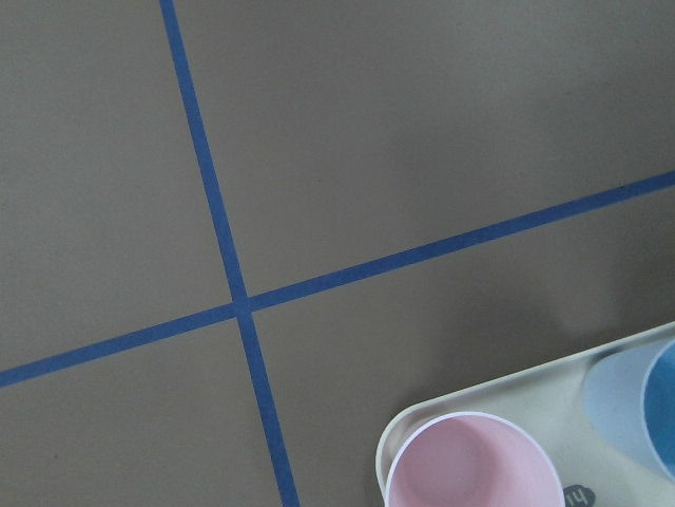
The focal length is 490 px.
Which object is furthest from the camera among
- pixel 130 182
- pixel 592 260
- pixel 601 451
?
pixel 130 182

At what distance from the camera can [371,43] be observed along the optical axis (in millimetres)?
360

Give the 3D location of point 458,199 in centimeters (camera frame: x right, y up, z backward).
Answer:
(8.1, 3.9, -33.1)

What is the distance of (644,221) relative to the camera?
0.323m

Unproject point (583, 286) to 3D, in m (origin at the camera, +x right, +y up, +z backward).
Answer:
(0.158, -0.019, -0.315)

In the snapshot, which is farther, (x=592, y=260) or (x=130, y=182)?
(x=130, y=182)

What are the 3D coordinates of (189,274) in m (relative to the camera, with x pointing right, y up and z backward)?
(-0.099, -0.012, -0.327)

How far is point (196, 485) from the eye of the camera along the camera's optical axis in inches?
11.71

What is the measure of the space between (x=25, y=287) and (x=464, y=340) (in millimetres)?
292

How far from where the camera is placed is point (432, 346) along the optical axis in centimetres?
31.1

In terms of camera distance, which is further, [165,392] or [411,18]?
[411,18]

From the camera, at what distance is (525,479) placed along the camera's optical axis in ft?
0.799

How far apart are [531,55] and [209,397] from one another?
0.323m

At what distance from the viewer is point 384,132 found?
344mm

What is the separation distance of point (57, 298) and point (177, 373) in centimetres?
9.8

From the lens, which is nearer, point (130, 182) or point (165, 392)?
point (165, 392)

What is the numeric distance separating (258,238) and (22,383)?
0.178 meters

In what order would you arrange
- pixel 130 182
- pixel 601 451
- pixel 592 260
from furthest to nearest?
pixel 130 182 > pixel 592 260 > pixel 601 451

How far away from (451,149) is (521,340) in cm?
13.5

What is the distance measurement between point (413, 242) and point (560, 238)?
0.315 ft

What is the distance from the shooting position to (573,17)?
35.8 centimetres

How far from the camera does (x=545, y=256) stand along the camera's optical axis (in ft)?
1.051

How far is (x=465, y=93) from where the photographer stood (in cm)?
34.8
